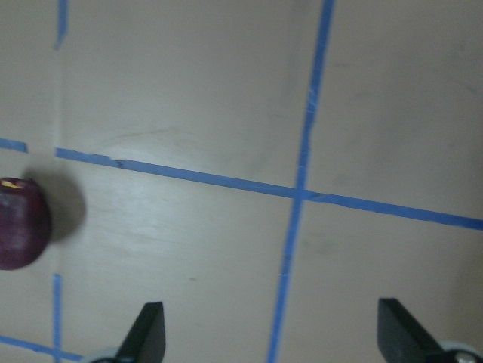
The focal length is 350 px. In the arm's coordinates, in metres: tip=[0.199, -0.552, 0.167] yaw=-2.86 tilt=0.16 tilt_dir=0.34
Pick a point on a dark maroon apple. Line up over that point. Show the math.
Dark maroon apple: at (26, 222)
Going straight down, the gripper lands at: (285, 220)
Error right in the image ≈ -0.254 m
Error up in the image ≈ 0.000 m
Image right, in the arm's axes = (cos(yaw), sin(yaw)) = (cos(-2.86), sin(-2.86)) = (-0.961, -0.278)
Image up, in the arm's axes = (-sin(yaw), cos(yaw)) = (0.278, -0.961)
Move = error right × image right + error up × image up = -0.254 × (-0.961, -0.278) + 0.000 × (0.278, -0.961) = (0.244, 0.071) m
Target = tip + move = (0.199, -0.552) + (0.244, 0.071) = (0.443, -0.481) m
Length of the move = √(0.244² + 0.071²) = 0.254 m
Lined up to begin with (within 0.02 m)? 0.254 ≥ 0.02, so no
